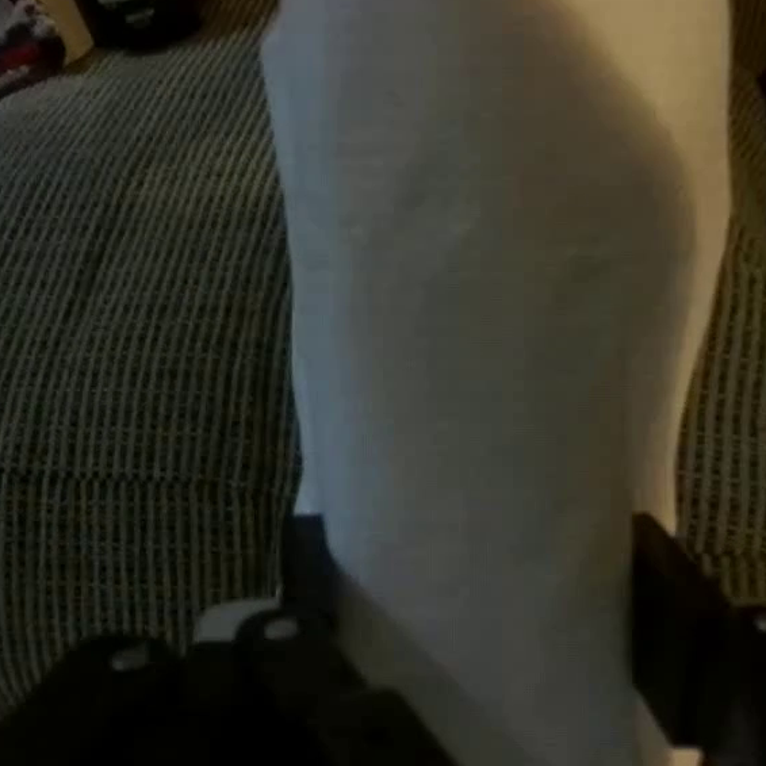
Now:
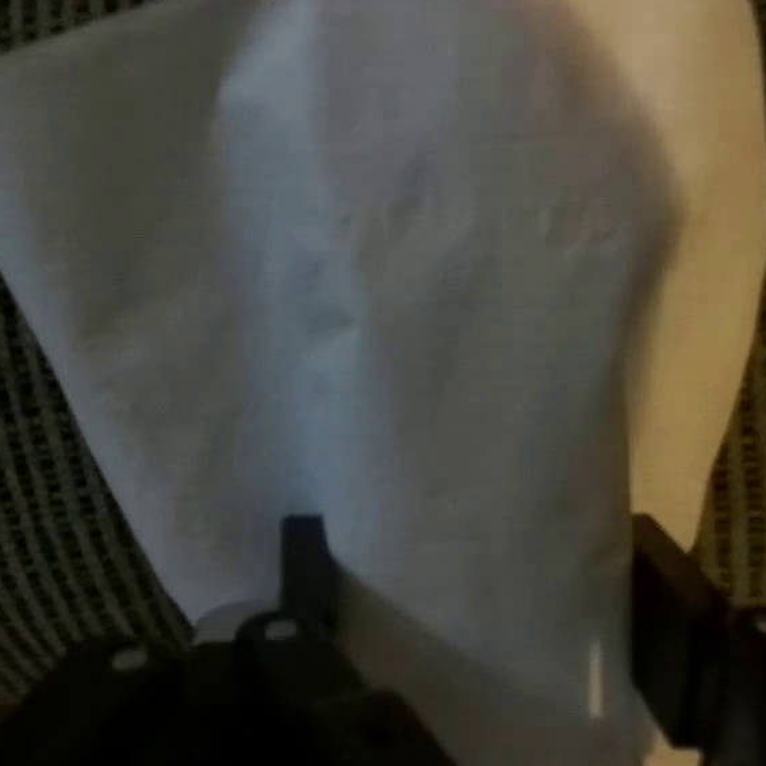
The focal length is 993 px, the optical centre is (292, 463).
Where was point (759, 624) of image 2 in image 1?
on the gripper
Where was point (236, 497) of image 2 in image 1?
hidden
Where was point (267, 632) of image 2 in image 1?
on the gripper
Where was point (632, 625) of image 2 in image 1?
on the gripper
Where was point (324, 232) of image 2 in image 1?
hidden
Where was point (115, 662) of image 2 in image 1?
on the gripper
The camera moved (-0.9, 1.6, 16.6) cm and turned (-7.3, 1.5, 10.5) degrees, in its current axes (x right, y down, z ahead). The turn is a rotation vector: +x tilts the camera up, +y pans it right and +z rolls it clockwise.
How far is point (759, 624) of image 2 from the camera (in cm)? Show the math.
In image 1: it moves with the camera, so can't triangulate
Depth by eye ≈ 12.5 cm
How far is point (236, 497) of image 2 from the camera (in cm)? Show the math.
In image 1: hidden, so can't triangulate
Depth by eye ≈ 16.7 cm
